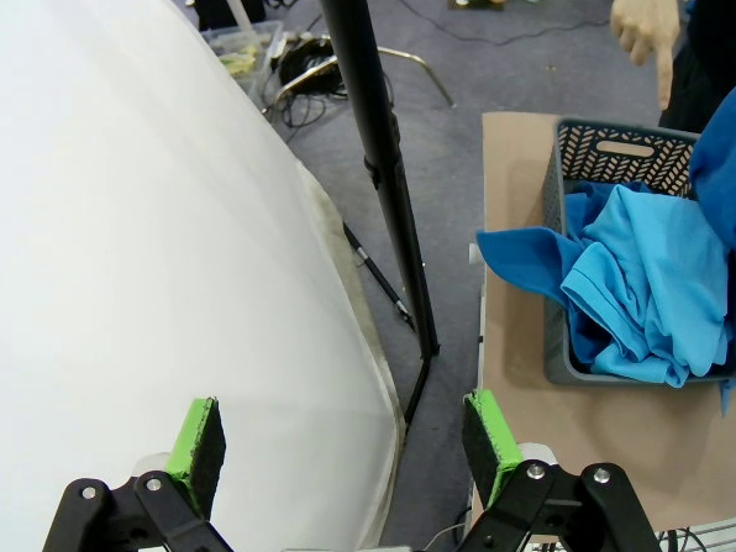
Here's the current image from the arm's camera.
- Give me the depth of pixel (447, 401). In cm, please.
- Depth: 134.7 centimetres.
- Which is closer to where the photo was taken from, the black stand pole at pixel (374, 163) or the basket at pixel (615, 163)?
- The black stand pole is nearer the lens.
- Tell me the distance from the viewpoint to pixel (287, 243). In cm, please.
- Maybe 93.1 centimetres.
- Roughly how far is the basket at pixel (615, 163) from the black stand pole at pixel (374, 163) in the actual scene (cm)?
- Approximately 37.4 centimetres.
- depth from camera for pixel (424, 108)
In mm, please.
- Close to 1737 millimetres.
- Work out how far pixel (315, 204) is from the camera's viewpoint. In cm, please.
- Somewhere near 159.9 centimetres.
